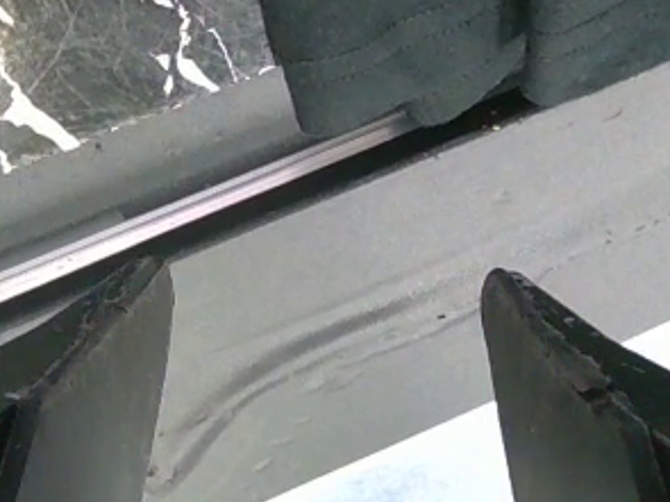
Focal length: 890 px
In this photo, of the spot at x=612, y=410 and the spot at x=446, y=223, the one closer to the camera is the spot at x=612, y=410.
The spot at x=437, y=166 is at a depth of twenty-four centimetres.
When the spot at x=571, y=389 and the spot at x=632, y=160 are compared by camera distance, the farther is the spot at x=632, y=160.
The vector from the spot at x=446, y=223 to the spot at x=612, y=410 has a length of sixteen centimetres.
